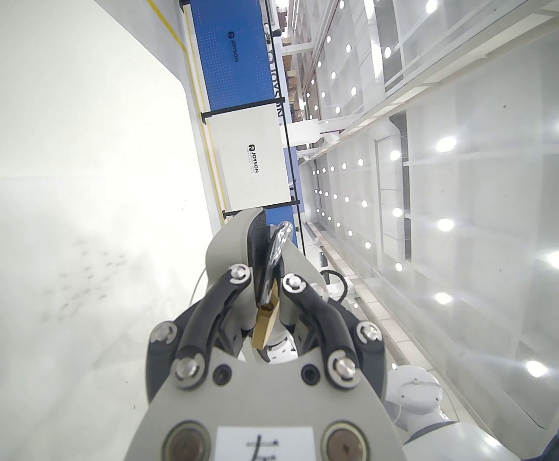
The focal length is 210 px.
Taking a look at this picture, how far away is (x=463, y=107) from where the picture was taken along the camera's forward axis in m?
2.68

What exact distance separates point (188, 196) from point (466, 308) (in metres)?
4.49

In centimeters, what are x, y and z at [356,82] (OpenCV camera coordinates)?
(194.8, -342.8, 468.2)

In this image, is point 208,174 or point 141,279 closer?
point 141,279

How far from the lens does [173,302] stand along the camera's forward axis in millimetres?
405

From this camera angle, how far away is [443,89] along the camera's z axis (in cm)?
291.3

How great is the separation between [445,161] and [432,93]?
110.2 centimetres

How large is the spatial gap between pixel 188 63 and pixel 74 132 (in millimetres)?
3156

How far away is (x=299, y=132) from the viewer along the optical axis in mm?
4621

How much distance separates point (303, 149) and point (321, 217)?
2.30 m

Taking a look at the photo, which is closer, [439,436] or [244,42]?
[439,436]

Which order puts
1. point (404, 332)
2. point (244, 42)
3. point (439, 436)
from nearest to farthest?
1. point (439, 436)
2. point (244, 42)
3. point (404, 332)

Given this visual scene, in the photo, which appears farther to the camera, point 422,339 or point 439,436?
point 422,339

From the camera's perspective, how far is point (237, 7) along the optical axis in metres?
2.34

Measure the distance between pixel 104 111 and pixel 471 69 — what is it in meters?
4.08

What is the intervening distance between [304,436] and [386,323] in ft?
19.02

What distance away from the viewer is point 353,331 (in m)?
0.08

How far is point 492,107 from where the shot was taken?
2.32 m

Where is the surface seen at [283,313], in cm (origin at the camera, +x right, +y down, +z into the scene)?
(0.5, 3.8, 9.6)

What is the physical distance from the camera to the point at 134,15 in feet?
4.80

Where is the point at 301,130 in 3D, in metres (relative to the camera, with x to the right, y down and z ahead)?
(0.671, -2.245, 4.631)

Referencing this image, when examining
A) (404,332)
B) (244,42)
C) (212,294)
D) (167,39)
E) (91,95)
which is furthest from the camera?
(404,332)

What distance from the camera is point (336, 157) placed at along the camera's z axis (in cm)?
647.5
